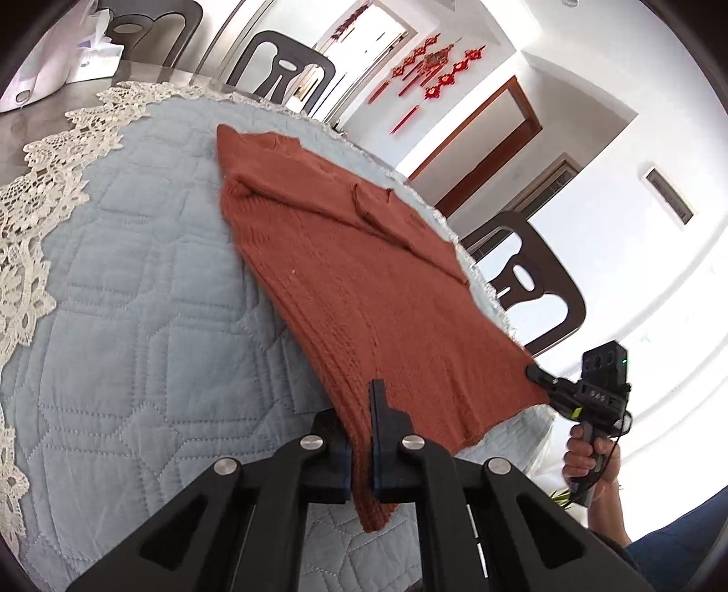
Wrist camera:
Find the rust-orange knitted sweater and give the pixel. (364, 273)
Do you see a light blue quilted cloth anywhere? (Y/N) Y.
